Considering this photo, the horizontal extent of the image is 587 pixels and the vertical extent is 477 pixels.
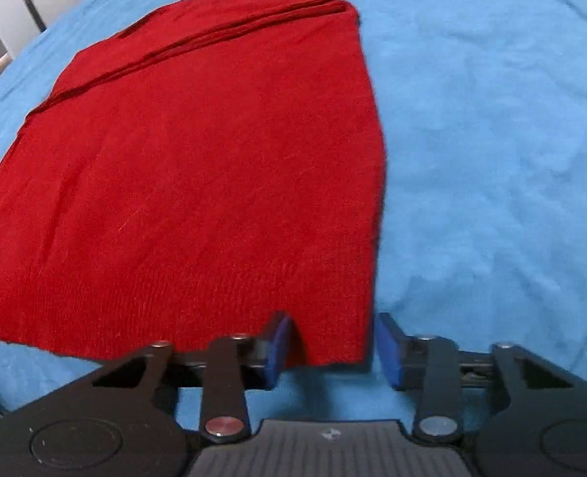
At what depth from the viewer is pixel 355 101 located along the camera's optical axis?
0.753 feet

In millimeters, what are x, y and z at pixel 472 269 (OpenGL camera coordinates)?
(82, -14, -153)

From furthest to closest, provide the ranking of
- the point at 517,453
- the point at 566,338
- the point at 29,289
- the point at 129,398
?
the point at 29,289 → the point at 566,338 → the point at 129,398 → the point at 517,453

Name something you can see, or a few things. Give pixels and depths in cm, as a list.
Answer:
- garment (187, 169): 23.0 cm

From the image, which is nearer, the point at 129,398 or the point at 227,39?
the point at 129,398

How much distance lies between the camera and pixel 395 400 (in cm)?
13.2

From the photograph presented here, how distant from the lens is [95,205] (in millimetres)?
234

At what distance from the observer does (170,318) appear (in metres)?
0.161

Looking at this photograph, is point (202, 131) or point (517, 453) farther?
point (202, 131)

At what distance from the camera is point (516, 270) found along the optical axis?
14.6cm

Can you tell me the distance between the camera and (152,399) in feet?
0.217

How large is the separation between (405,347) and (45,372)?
21.2cm

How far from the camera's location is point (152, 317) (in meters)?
0.163

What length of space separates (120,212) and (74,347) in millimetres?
93

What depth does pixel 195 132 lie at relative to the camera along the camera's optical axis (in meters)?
0.249

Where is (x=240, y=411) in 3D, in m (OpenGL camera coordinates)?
(-0.011, -0.033, -0.064)

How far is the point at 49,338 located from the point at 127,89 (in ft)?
0.807

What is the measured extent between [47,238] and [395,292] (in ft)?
0.818
